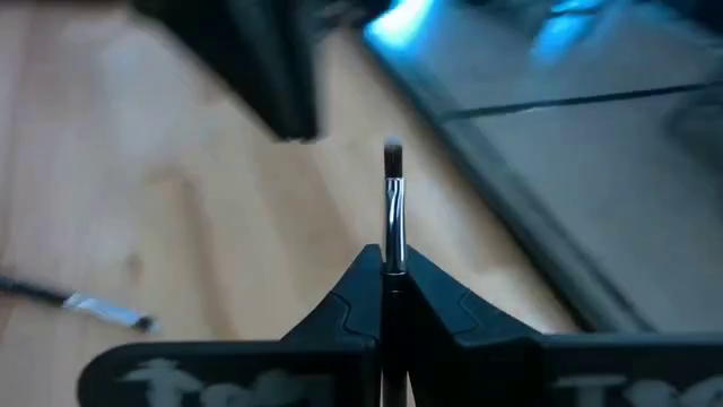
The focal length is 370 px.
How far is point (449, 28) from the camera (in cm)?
267.7
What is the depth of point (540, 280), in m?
0.290
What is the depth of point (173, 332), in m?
0.213
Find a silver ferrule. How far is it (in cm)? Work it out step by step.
Pixel: (106, 311)
Edge pixels: (67, 299), (138, 321)
Size in the image = √((138 - 67)² + (321 - 299)²) = 74 px
Actual size ≈ 4.4 cm
Depth = focal length · actual size / size in the image = 370 · 4.4 / 74 = 22.0 cm
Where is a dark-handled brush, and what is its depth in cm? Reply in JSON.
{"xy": [73, 301], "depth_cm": 21.2}
